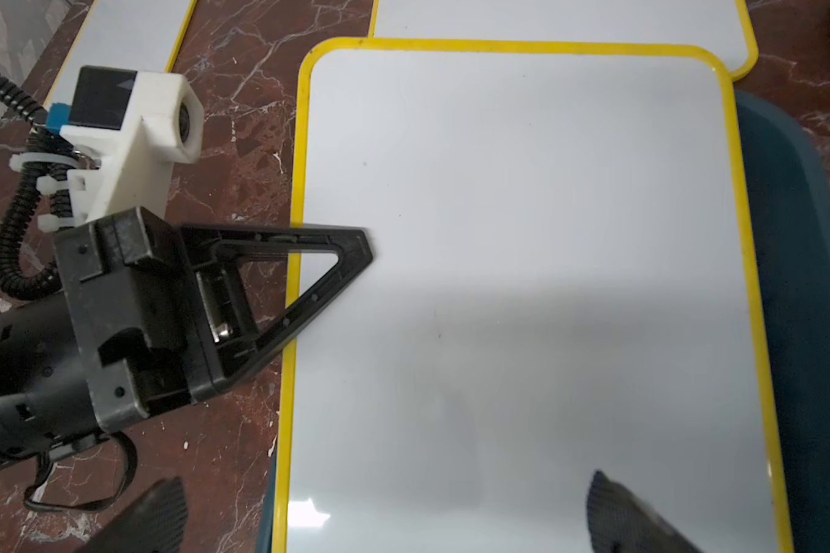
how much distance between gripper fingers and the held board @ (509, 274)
roughly 12.1 centimeters

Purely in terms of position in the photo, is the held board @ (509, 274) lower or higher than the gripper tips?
higher

